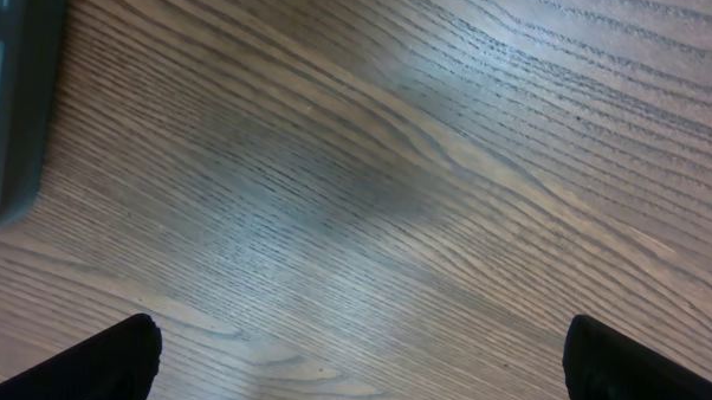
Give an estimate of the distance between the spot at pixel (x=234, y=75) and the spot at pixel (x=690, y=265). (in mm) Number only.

253

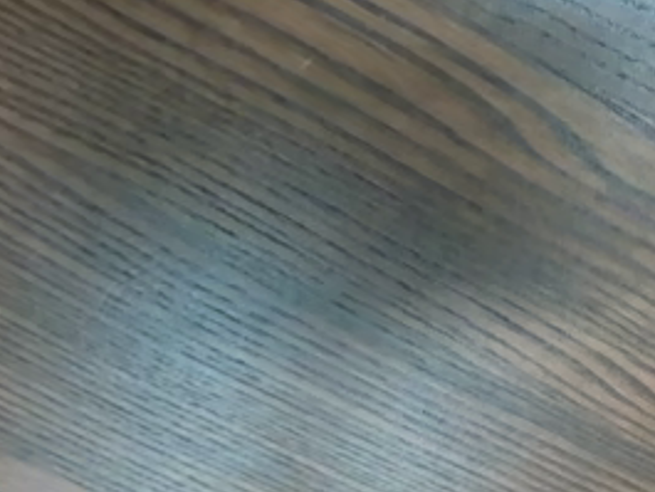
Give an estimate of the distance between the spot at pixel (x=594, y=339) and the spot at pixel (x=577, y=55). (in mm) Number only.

71

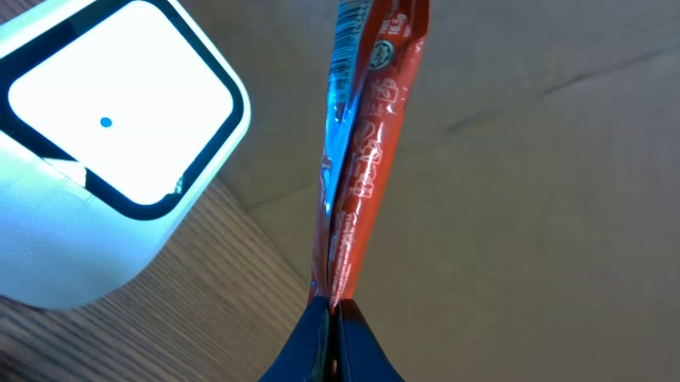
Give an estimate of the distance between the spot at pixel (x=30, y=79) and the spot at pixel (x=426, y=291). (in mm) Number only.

301

